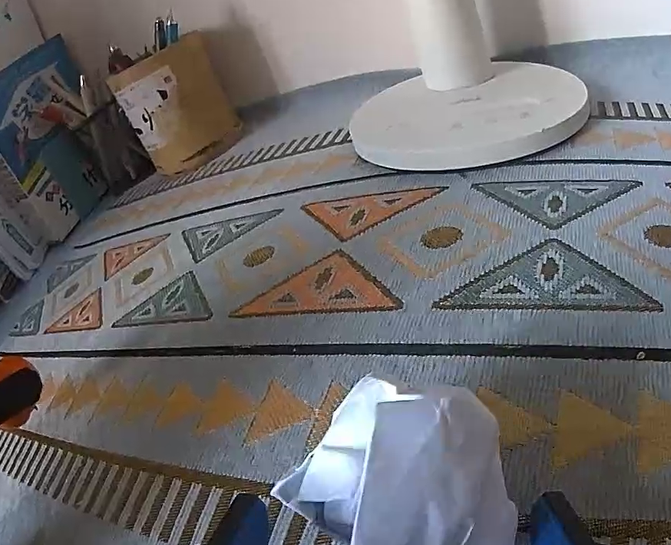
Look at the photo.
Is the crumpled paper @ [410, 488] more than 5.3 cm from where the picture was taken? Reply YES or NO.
YES.
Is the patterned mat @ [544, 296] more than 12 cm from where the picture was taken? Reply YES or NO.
YES.
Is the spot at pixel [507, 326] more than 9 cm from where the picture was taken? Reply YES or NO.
YES.
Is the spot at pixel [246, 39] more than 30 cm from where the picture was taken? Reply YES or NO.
YES.
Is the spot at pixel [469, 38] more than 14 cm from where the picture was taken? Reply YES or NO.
YES.
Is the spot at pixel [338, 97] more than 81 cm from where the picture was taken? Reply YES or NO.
NO.
